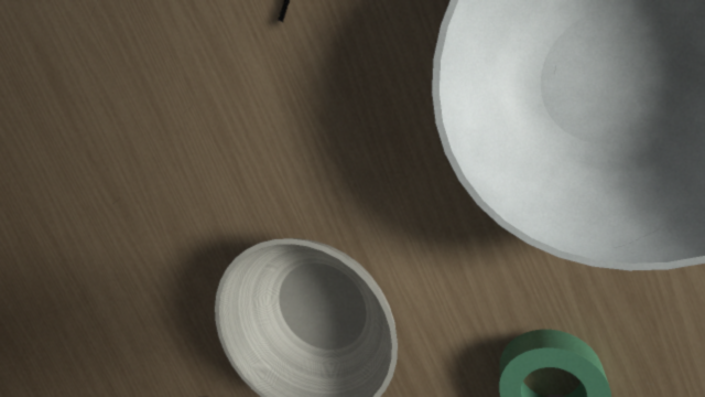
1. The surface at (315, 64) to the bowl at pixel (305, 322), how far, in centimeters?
16.2 centimeters
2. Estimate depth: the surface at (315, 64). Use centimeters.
24.8 centimeters
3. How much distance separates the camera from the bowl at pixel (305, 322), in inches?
11.3 inches
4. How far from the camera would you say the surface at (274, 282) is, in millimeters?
284 millimeters
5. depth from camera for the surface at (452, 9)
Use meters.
0.175 meters
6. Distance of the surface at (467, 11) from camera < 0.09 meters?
nope
